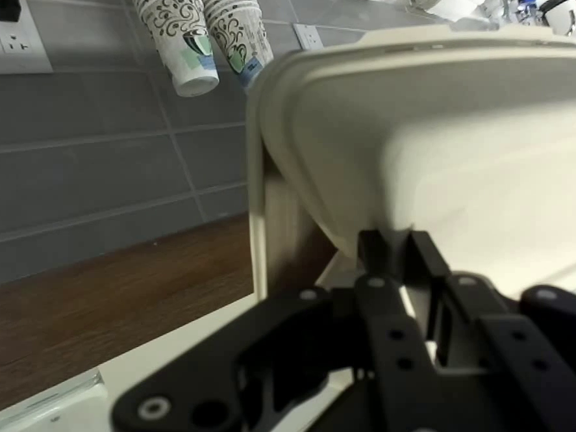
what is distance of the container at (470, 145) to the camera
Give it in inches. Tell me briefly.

Depth: 6.3 inches.

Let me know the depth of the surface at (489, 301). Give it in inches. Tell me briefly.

The camera is 4.6 inches from the surface at (489, 301).

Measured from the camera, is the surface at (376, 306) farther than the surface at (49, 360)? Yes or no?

No

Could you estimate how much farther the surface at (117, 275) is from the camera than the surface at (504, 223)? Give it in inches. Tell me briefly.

The gap is 3.6 inches.

